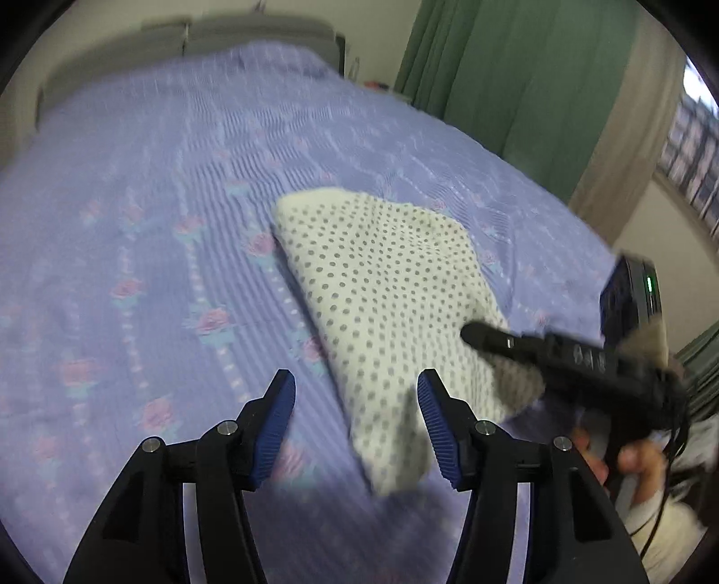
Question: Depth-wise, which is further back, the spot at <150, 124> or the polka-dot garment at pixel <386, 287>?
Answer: spot at <150, 124>

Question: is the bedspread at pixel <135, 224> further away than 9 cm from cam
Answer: Yes

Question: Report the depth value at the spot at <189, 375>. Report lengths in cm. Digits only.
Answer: 12.8

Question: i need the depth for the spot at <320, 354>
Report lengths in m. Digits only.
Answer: 0.156

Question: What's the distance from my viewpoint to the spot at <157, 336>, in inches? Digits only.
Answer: 5.2

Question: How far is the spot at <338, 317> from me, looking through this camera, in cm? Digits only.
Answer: 14.2

